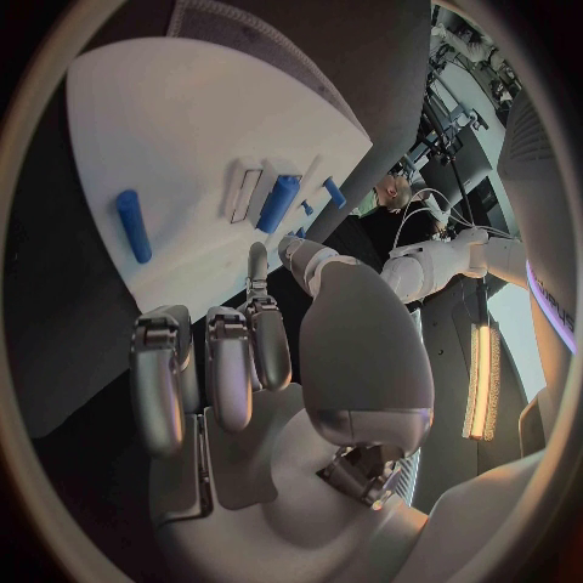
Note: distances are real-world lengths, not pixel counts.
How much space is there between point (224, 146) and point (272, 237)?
187 mm

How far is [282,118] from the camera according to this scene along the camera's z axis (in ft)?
0.346

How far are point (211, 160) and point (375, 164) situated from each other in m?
0.438

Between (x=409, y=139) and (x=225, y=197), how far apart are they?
1.879 ft

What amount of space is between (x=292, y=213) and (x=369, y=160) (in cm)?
24.2

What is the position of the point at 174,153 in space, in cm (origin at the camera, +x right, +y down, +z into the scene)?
(-7.0, -6.9, 7.3)

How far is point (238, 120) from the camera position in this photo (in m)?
0.086

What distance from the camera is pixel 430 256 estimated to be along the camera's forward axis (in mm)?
291

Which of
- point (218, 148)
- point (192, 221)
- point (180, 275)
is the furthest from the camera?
point (180, 275)

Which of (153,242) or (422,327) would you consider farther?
(422,327)

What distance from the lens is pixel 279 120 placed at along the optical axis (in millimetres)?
106

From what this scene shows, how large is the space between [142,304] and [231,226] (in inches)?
5.20

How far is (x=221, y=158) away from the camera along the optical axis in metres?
0.102

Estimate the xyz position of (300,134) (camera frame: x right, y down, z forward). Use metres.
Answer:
(0.013, -0.124, 0.132)

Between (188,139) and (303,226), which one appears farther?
(303,226)

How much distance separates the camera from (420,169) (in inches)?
34.22

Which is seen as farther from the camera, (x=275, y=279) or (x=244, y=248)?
(x=275, y=279)

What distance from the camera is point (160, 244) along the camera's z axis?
116mm

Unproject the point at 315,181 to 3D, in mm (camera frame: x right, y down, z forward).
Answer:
(42, -133, 223)

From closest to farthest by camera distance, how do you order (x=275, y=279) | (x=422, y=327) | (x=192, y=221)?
(x=192, y=221) → (x=275, y=279) → (x=422, y=327)

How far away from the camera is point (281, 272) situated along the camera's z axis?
60.9 cm

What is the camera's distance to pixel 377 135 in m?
0.227
